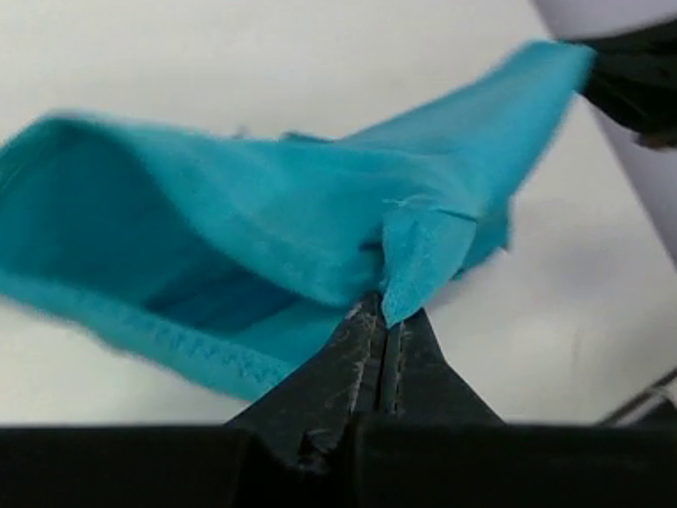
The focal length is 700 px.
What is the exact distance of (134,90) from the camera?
22.92 inches

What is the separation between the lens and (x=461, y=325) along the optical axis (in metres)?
0.639

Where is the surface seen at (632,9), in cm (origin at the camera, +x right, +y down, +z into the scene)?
(36.5, -30.5, 81.9)

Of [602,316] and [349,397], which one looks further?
[602,316]

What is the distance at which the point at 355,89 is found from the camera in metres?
0.690

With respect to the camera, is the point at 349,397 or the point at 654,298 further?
the point at 654,298

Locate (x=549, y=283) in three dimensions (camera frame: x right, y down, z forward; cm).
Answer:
(22.2, 3.1, 71.0)

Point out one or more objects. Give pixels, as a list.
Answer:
- t-shirt (242, 231)

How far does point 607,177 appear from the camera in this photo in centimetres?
82.6

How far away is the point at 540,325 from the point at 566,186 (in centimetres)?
19.3

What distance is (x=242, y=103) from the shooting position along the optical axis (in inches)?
24.56

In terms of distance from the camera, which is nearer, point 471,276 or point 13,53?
point 13,53

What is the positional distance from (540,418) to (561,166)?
309 mm

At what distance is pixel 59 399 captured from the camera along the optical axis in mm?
473

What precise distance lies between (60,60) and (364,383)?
1.782 ft

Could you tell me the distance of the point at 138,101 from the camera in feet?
1.904

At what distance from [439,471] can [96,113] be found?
574 mm

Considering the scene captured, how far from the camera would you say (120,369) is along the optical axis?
0.496m
